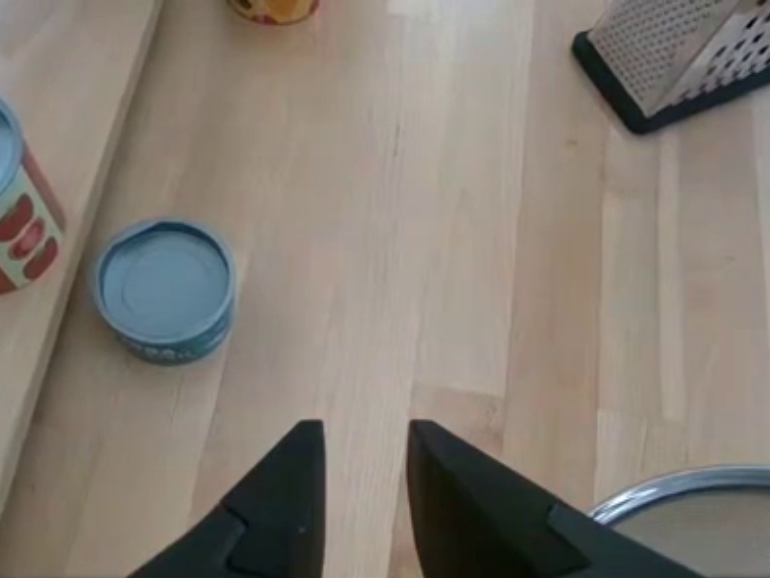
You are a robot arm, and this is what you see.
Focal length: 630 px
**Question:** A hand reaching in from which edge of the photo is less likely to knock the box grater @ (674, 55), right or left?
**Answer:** left

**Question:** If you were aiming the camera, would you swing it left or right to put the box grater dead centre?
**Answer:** right

